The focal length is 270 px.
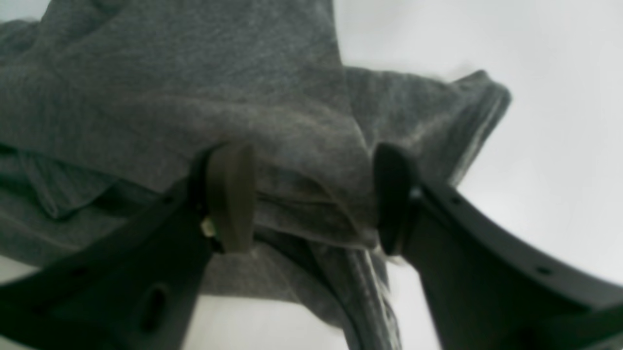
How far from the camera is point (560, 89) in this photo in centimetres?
18.3

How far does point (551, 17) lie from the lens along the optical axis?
18.5 cm

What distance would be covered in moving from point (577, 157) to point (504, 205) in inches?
2.33

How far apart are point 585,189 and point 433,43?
0.14 meters

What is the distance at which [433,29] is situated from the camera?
186 millimetres

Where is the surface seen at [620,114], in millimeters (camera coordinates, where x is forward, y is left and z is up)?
(178, -211, 41)

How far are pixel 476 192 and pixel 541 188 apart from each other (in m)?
0.04

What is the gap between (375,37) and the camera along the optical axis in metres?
0.18

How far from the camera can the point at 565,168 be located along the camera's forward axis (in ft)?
0.59

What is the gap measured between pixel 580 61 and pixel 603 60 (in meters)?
0.01

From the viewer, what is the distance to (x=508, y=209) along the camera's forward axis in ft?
0.59

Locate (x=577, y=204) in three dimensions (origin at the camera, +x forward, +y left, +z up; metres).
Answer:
(0.179, -0.181, -0.020)

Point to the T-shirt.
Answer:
(170,96)

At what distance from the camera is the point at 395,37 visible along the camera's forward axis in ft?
0.61

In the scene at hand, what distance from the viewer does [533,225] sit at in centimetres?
18.1
